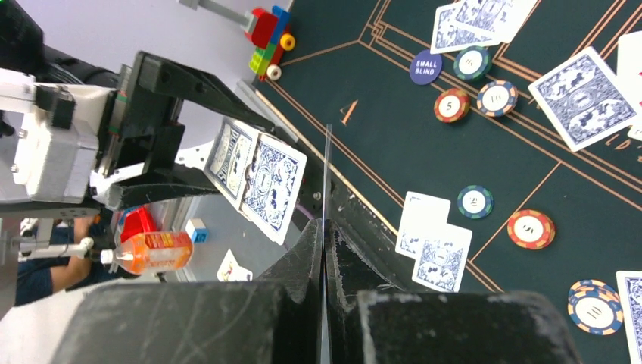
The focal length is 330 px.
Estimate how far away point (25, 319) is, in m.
1.97
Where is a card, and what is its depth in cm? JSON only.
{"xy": [589, 110], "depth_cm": 32.5}
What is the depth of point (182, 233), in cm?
86.7
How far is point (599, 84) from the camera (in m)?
0.32
